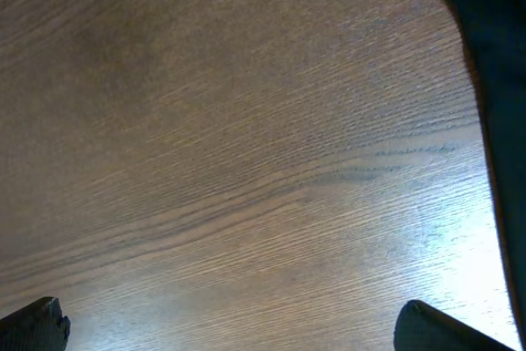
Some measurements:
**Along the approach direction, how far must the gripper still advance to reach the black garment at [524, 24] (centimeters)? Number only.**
14.5

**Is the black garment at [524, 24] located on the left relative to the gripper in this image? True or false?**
false

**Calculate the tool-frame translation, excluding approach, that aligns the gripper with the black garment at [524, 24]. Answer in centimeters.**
16.2 to the right, 7.0 up

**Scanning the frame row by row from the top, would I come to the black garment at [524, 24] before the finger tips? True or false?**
true

